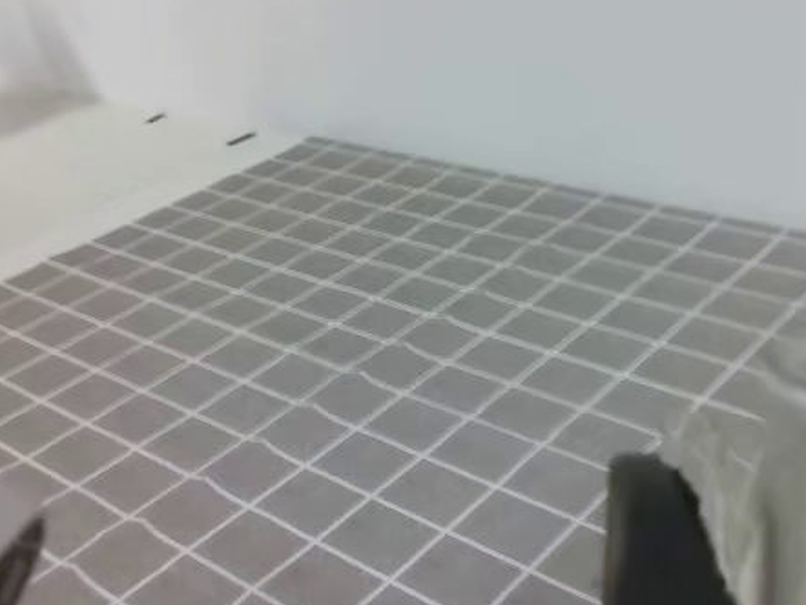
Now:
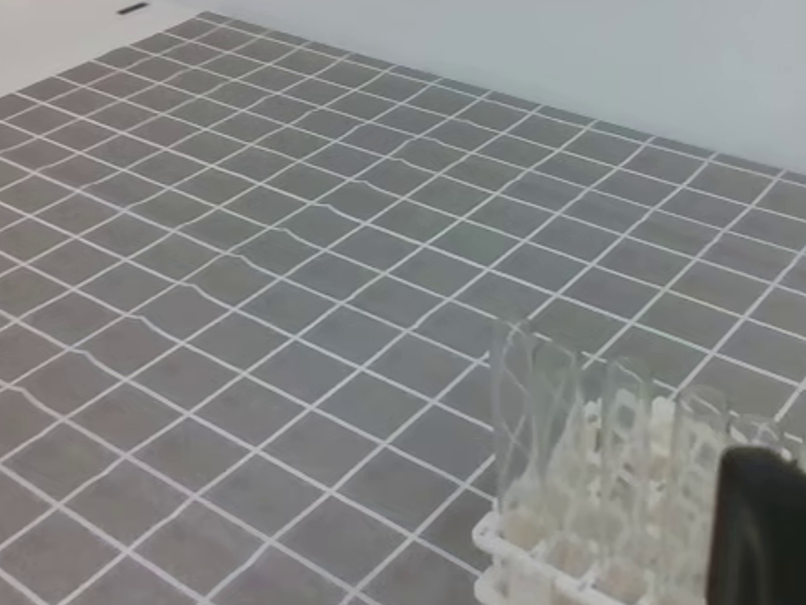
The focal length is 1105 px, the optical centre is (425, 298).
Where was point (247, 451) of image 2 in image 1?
[381, 581]
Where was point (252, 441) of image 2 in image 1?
[386, 571]
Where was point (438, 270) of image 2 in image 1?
[569, 379]
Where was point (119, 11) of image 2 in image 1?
[228, 143]
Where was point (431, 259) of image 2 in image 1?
[560, 368]
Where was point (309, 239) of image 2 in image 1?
[429, 352]
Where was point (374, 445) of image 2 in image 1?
[519, 572]
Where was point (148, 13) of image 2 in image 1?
[256, 142]
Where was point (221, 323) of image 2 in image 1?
[343, 443]
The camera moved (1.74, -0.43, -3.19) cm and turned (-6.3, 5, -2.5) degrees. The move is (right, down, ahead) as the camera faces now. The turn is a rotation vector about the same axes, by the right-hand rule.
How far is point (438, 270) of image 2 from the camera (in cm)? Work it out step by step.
In image 1: (569, 379)
Lens distortion: small
Without the rotation = (569, 379) rotated by (6.3, -5, 2.5) degrees = (471, 261)
Disparity in x = 471 - 438 = 33 px
Pixels from centre = 471 - 425 = 46 px
Depth = (focal length * move right - pixels from centre * move ahead) / disparity = (1105 * 1.74 - 46 * (-3.19)) / 33 = (1922.7 - (-146.74)) / 33 = 2069.44 / 33 = 62.7 cm
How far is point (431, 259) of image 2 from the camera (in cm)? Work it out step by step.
In image 1: (560, 368)
Lens distortion: small
Without the rotation = (560, 368) rotated by (6.3, -5, 2.5) degrees = (462, 250)
Disparity in x = 462 - 431 = 31 px
Pixels from centre = 462 - 425 = 37 px
Depth = (focal length * move right - pixels from centre * move ahead) / disparity = (1105 * 1.74 - 37 * (-3.19)) / 31 = (1922.7 - (-118.03)) / 31 = 2040.73 / 31 = 65.8 cm
